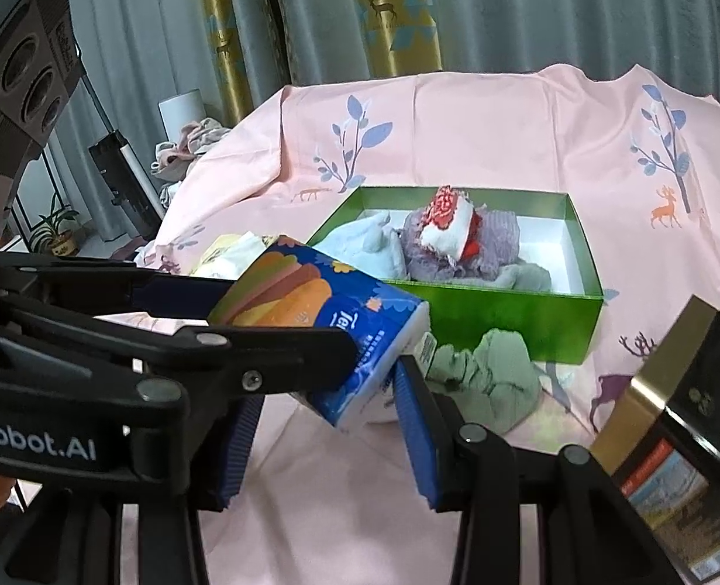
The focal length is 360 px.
[INFO] can see the green cloth: Yes.
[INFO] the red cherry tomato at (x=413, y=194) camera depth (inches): Can't see any red cherry tomato.
